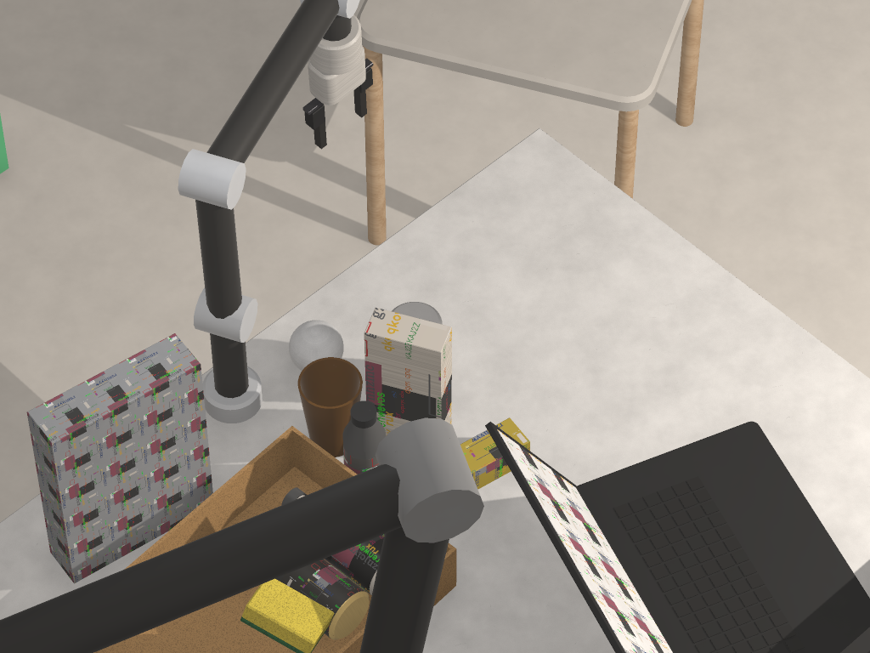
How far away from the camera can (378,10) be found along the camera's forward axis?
4.610 metres

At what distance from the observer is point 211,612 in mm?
3729

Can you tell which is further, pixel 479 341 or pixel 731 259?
pixel 731 259

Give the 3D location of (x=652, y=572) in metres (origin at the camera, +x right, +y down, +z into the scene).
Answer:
(0.252, 0.284, 3.750)

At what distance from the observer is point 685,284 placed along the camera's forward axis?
4.033 meters

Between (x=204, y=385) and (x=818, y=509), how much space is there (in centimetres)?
74.6

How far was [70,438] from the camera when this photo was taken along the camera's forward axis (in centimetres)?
355.7

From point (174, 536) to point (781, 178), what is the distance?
161.6 cm

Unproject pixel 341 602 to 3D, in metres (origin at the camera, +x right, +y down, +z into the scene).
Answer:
(-0.105, 0.311, 3.659)

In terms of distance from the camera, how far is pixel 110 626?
10.046 ft

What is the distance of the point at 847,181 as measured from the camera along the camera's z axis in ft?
16.462

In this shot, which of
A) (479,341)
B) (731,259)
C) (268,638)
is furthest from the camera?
(731,259)

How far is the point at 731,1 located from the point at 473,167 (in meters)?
0.553

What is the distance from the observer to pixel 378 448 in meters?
3.107

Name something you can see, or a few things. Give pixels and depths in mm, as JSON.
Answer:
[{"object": "ball", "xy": [314, 343], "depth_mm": 3897}, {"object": "sponge", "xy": [287, 616], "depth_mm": 3620}]

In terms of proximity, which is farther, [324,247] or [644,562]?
[324,247]

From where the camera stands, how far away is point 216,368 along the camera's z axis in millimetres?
3846

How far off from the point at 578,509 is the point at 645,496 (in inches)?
4.34
